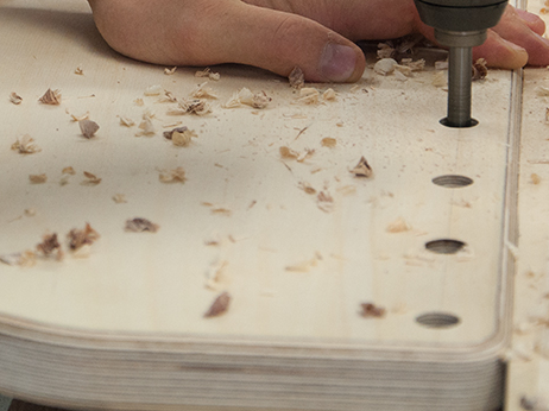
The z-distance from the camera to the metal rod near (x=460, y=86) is 28.5 inches.
